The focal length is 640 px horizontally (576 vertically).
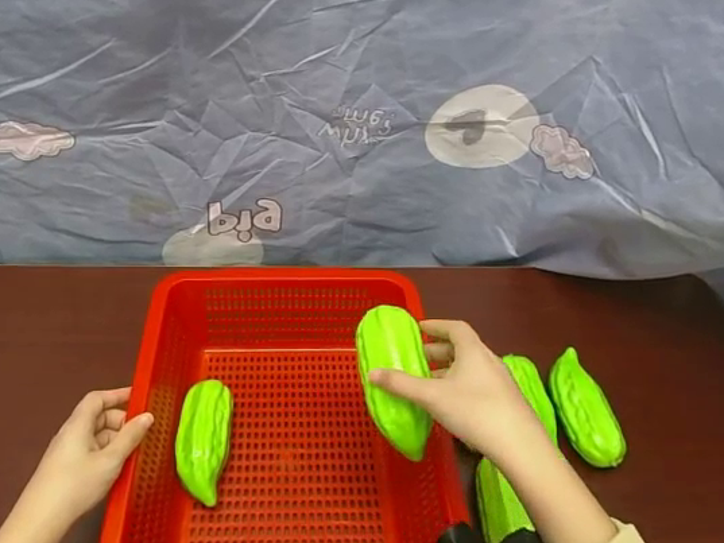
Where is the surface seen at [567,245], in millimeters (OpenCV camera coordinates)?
(244, -38, 795)

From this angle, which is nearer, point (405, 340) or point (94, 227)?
point (405, 340)

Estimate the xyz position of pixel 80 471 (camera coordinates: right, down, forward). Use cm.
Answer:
(-20.0, 15.7, 45.3)

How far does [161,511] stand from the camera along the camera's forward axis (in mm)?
548

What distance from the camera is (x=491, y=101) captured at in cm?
72.2

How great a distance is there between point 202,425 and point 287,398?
3.99 inches

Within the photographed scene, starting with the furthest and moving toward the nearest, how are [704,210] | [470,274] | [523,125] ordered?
1. [470,274]
2. [523,125]
3. [704,210]

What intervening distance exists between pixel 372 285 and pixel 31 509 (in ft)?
1.22

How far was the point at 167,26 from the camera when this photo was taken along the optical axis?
56.3cm

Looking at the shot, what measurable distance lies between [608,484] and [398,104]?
1.547ft

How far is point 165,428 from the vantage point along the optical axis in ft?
1.89

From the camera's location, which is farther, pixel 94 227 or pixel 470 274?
pixel 470 274

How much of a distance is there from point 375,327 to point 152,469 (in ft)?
0.76

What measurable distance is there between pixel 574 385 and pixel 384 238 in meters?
0.34

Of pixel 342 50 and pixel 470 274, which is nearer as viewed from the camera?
pixel 342 50

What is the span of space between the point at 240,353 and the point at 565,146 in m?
0.44

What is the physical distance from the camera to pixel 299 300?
676 millimetres

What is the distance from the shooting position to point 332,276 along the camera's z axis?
0.68 metres

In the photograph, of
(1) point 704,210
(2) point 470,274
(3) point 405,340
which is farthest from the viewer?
(2) point 470,274

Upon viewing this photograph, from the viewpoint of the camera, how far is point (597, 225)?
708mm

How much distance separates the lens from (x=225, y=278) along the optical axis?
675mm

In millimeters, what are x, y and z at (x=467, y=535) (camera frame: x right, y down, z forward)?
(63, 179, 421)

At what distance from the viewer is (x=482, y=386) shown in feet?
1.39
